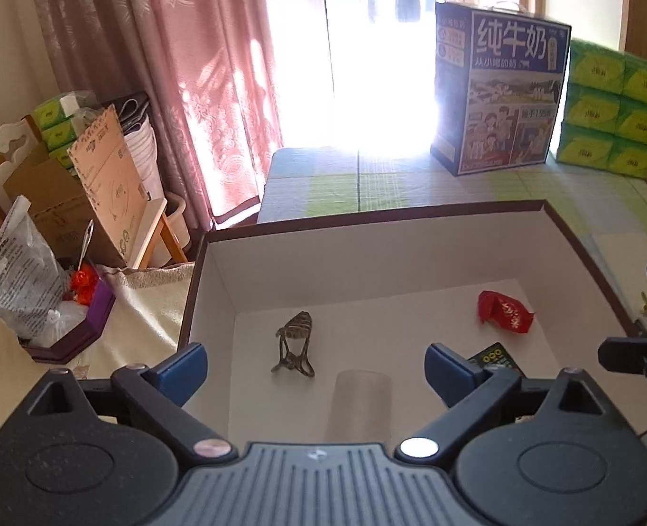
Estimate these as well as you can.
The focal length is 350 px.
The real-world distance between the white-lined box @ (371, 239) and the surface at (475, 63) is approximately 32.2 cm.
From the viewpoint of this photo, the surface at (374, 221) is 30.8 cm away.
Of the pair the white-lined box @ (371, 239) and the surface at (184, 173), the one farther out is the surface at (184, 173).
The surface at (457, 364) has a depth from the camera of 10.7 cm.
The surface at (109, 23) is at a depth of 99.1 cm.
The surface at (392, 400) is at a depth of 29.6 cm.
